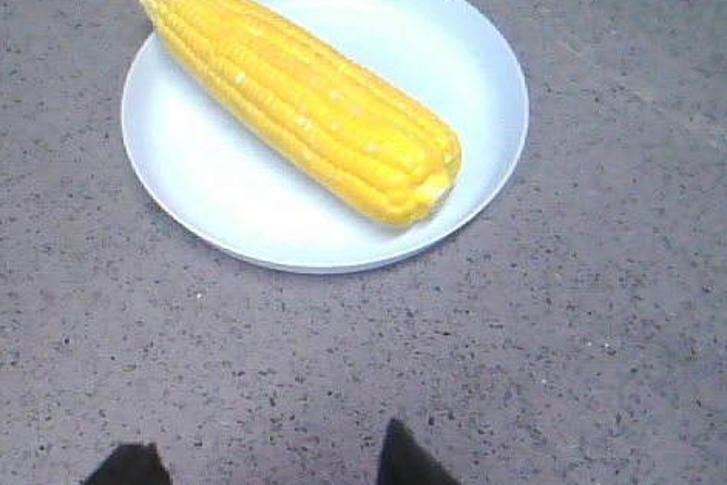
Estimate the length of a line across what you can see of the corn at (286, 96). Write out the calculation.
Physical size ≈ 4.7 cm
Opposite edges: (261, 136), (323, 42)
Apparent size = √((323 - 261)² + (136 - 42)²) = 113 px
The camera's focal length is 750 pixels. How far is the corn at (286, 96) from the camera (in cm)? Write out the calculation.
Depth = focal length · physical size / apparent size = 750 · 4.7 / 113 = 31.2 cm
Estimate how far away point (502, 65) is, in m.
0.355
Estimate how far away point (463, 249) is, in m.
0.327
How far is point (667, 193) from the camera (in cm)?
33.5
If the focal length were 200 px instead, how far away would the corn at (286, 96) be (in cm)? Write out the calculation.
Depth = focal length · physical size / apparent size = 200 · 4.7 / 113 = 8.3 cm
